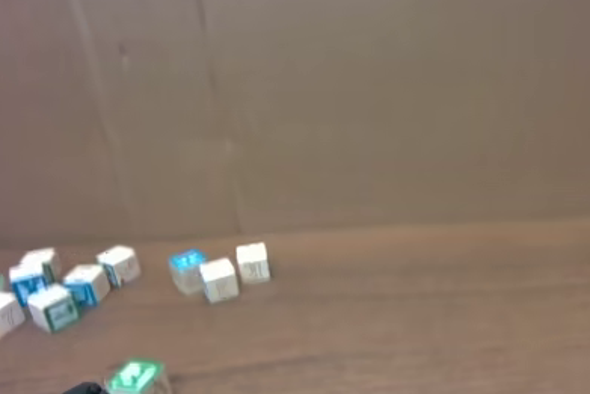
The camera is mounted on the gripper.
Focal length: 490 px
the green-faced cube at (55,310) how wide
Answer in a sentence.
Answer:
Measured across, the green-faced cube at (55,310) comes to 1.6 inches.
depth from camera for the green-faced cube at (55,310)
Answer in a sentence.
Answer:
The green-faced cube at (55,310) sits 18.1 inches from the camera.
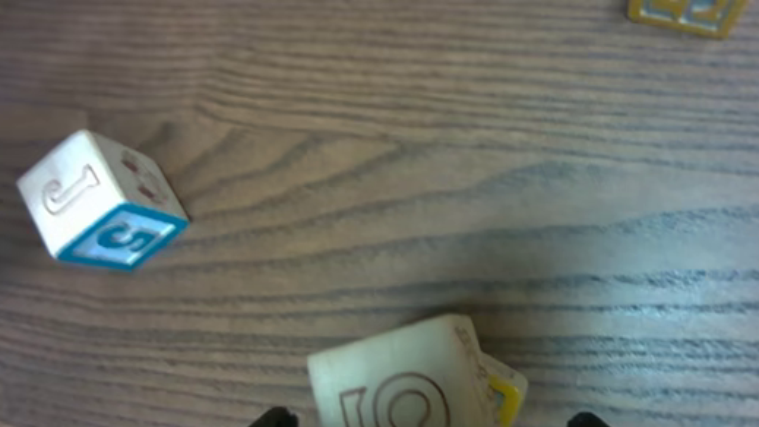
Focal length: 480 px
the cube at (101,202) how wide
Answer in a sentence.
Answer:
Measured across, the cube at (101,202) comes to 1.7 inches.
depth from camera for the cube at (101,202)
Answer in a sentence.
Answer:
The cube at (101,202) sits 5.6 inches from the camera.
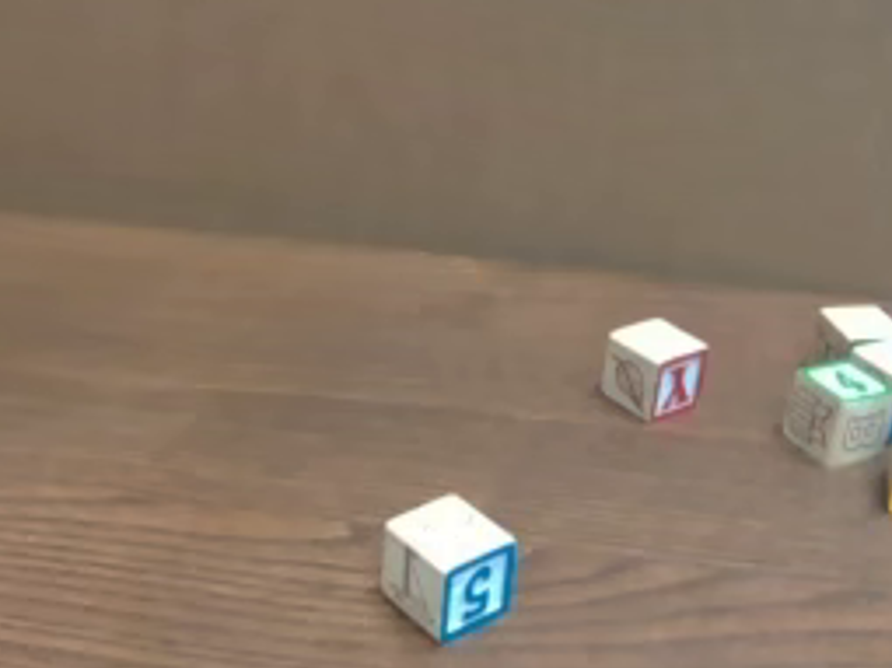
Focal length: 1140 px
the white-sided cube at (446,550) how wide
Answer in a sentence.
Answer:
Measured across, the white-sided cube at (446,550) comes to 1.8 inches.
depth from camera for the white-sided cube at (446,550)
Answer in a sentence.
Answer:
The white-sided cube at (446,550) sits 13.7 inches from the camera.
